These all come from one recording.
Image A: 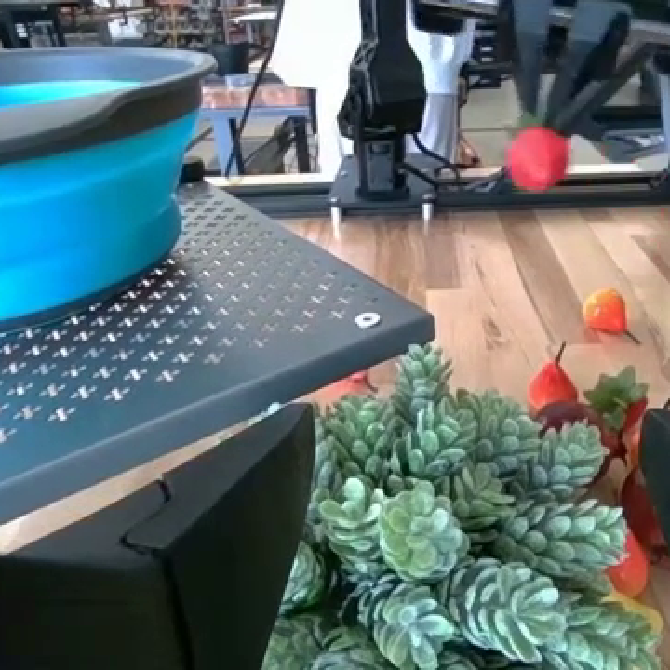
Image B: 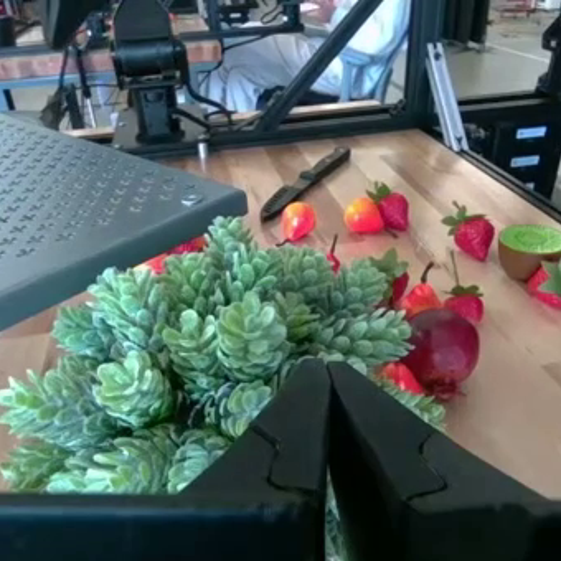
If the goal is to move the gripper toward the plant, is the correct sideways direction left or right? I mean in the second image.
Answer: left
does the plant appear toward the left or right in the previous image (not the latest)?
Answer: right
